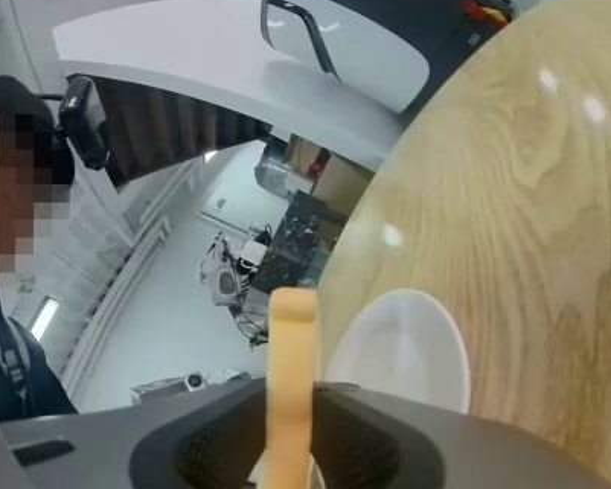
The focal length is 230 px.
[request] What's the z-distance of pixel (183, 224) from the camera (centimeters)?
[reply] 332.2 cm
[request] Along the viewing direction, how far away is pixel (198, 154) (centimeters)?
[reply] 247.8 cm
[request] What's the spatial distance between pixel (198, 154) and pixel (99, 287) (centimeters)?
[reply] 215.1 cm
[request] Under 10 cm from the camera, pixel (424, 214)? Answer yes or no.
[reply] no
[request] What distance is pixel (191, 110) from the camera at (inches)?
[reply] 77.2 in
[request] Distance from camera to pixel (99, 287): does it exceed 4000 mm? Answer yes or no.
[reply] no
